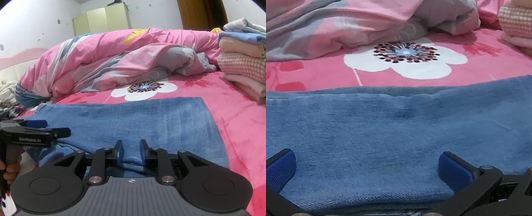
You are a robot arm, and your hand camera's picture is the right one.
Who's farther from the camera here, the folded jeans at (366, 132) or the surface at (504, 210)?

the folded jeans at (366, 132)

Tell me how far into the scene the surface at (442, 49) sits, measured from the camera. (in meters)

0.471 m

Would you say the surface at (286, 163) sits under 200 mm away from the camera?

yes

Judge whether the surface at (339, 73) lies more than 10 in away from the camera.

yes

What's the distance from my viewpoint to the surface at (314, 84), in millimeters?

310 mm

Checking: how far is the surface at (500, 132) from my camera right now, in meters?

0.193 m

